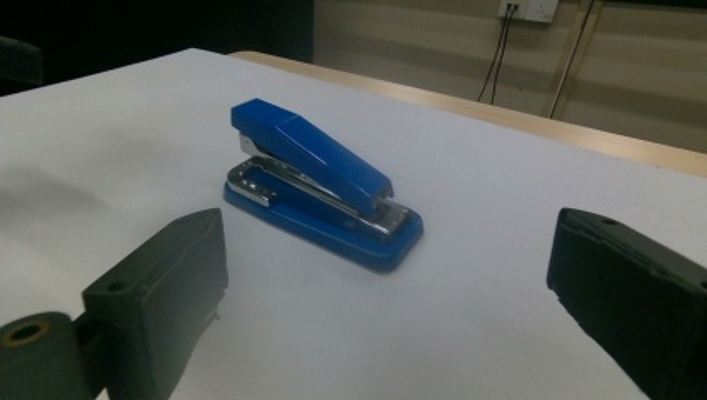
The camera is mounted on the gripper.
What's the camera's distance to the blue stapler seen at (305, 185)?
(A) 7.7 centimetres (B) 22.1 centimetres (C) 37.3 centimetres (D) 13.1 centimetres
B
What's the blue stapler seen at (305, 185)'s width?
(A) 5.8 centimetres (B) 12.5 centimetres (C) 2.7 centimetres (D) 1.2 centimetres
A
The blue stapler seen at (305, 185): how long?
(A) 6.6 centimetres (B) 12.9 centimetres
B
